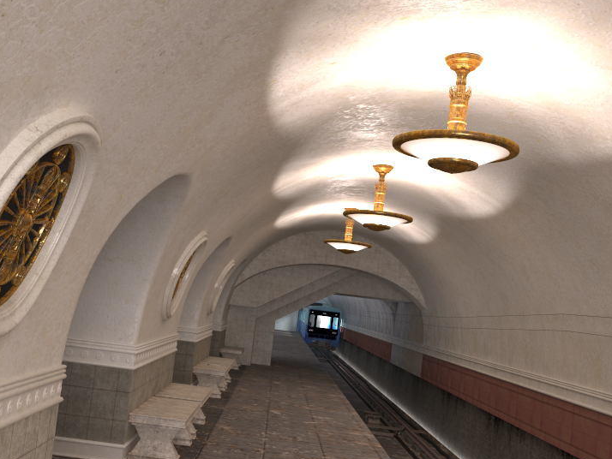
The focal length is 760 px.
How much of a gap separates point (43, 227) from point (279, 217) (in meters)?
11.2

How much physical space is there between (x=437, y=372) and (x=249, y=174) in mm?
11833

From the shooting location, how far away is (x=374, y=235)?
63.7 ft

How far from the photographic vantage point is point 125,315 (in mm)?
7872

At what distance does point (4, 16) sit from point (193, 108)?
2.64m

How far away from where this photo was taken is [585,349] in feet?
33.6

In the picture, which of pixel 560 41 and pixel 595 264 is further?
pixel 595 264

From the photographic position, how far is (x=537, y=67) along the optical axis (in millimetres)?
6294

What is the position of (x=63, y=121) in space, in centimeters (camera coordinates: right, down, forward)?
(-108, -48, 333)

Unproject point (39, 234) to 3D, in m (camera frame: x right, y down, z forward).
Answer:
(-1.40, 0.02, 3.90)

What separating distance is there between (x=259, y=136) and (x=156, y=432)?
3.29 m

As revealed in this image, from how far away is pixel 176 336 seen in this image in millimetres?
10948

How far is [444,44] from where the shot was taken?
6070 millimetres

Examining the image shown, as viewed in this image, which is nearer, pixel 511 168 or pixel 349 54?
pixel 349 54

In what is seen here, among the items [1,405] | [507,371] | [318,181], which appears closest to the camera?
[1,405]

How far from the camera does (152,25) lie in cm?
358

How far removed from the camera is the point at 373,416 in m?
20.3

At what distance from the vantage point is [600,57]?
576cm

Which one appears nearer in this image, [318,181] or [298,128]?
[298,128]

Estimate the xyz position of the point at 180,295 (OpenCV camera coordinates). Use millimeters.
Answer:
(-1668, 882, 9987)

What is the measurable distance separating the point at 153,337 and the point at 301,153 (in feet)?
9.39

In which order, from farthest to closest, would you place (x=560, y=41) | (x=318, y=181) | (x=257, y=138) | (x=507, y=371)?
1. (x=507, y=371)
2. (x=318, y=181)
3. (x=257, y=138)
4. (x=560, y=41)

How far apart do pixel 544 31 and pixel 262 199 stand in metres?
6.40
